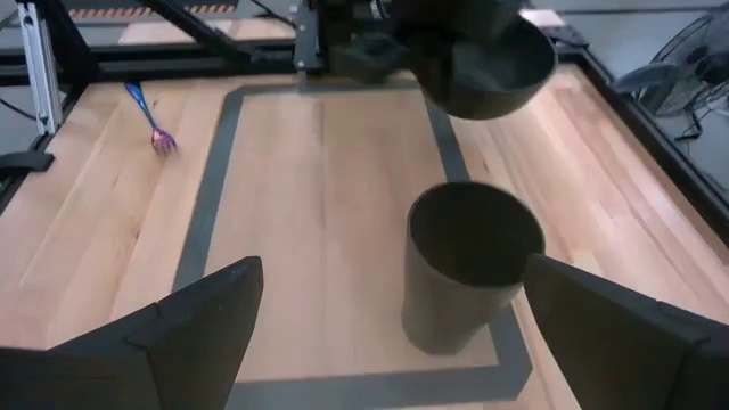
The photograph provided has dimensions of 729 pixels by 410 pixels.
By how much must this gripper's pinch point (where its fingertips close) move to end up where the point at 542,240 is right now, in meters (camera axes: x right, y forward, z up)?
(0.089, 0.094, 0.000)

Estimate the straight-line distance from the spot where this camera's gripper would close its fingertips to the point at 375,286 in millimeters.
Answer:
224

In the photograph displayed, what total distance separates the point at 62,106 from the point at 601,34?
111.59 inches

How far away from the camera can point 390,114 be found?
18.85 inches

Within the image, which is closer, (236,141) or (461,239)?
(461,239)

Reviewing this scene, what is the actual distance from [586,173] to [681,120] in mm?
1949

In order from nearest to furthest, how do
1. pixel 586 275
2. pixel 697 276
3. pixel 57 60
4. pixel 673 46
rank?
pixel 586 275 < pixel 697 276 < pixel 57 60 < pixel 673 46

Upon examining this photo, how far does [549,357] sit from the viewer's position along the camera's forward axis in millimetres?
290

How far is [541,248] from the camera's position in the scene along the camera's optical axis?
0.201m

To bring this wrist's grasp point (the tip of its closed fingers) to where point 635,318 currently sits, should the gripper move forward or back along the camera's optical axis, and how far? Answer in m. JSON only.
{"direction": "back", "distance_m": 0.040}

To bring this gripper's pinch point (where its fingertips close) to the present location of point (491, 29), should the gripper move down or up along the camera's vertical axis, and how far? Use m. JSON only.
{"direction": "up", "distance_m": 0.149}

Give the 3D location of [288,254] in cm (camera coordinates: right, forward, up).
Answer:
(-6.8, 34.7, -4.4)

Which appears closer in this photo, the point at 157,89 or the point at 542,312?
the point at 542,312

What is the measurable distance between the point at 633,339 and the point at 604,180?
407mm

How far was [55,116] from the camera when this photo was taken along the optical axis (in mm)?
457

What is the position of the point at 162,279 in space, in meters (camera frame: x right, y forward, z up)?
(-0.178, 0.331, -0.064)

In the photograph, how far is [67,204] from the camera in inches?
15.10

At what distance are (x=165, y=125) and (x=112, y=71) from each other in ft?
0.478

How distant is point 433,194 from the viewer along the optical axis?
22.6 cm

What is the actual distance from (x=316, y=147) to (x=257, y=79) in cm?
17.1

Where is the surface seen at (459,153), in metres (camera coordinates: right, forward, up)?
(0.115, 0.435, 0.064)

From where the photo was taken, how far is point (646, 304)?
0.073 metres

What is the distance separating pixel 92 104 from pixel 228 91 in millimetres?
178

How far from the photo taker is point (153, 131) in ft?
1.484

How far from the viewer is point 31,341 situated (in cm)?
29.5

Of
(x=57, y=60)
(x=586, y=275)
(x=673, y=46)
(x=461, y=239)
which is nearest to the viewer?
(x=586, y=275)
